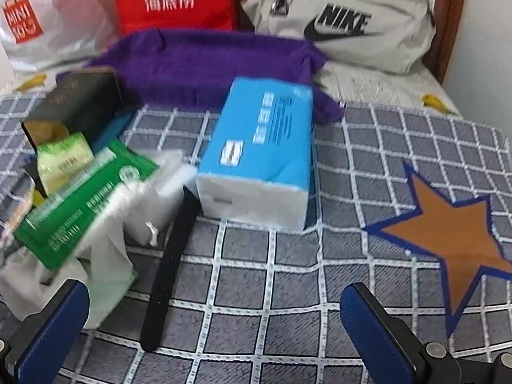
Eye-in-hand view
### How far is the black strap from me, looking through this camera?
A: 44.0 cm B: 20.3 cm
B

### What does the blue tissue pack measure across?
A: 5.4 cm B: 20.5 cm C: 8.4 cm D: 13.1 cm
C

